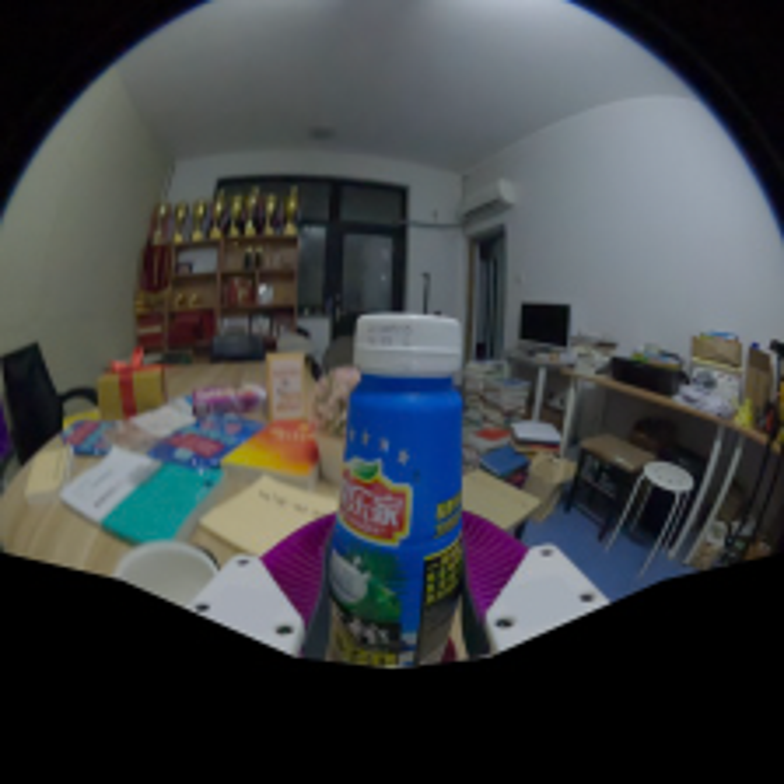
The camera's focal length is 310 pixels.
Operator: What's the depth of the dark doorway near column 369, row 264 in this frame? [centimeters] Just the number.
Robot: 330.2
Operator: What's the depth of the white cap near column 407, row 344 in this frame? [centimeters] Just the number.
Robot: 8.6
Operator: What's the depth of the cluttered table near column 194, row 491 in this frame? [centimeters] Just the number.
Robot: 31.0
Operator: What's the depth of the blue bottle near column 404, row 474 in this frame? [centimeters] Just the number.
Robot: 8.5
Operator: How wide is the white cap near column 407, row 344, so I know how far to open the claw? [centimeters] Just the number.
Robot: 1.8
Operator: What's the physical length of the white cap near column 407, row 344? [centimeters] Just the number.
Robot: 3.2
